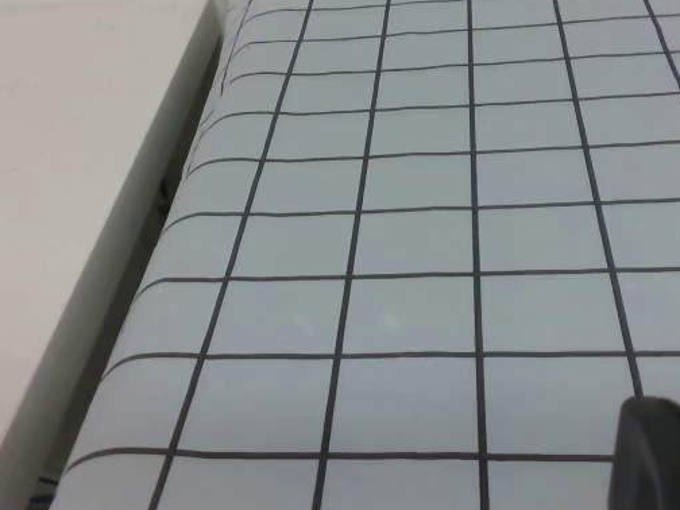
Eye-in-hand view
The z-distance from the camera to the checked cloth @ 404,185 is 13.3 inches.
The distance between the lens and pixel 58,267 is 14.7 inches.
Pixel 235,373 appears at a camera distance of 10.6 inches.
